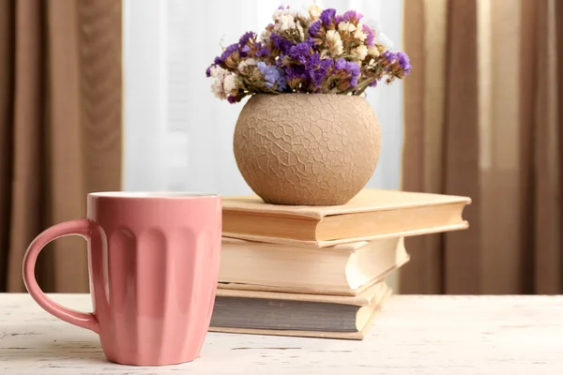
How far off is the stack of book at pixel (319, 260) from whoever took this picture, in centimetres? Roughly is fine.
Maybe 78 cm.

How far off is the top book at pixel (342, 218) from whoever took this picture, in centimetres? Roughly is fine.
Maybe 78 cm.

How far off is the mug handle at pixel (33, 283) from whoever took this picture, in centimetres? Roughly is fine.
Maybe 68 cm.

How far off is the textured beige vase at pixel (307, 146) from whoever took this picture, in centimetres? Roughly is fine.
Maybe 82 cm.

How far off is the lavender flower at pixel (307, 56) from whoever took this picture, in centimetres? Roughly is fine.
Maybe 79 cm.

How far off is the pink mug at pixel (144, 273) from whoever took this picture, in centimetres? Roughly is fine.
Maybe 67 cm.

